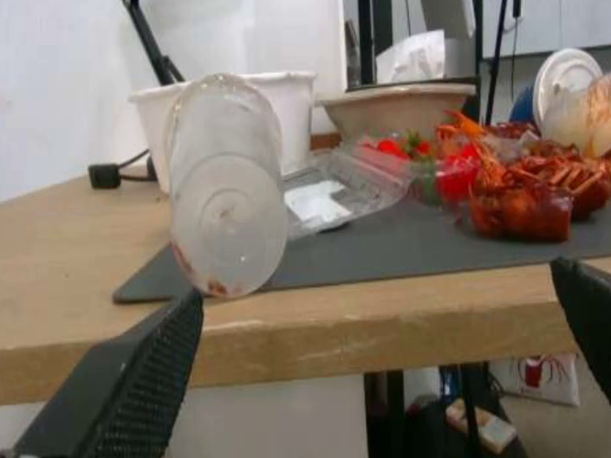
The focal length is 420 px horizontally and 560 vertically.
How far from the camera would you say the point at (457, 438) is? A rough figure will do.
I'd say 1.14 meters.
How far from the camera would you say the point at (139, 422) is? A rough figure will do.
I'd say 0.09 meters.
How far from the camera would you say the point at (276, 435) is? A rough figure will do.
I'd say 0.96 meters.
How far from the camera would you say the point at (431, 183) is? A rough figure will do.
I'd say 0.31 meters.
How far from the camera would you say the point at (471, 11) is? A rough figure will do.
I'd say 1.22 meters.
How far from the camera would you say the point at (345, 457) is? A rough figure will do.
I'd say 0.96 meters.
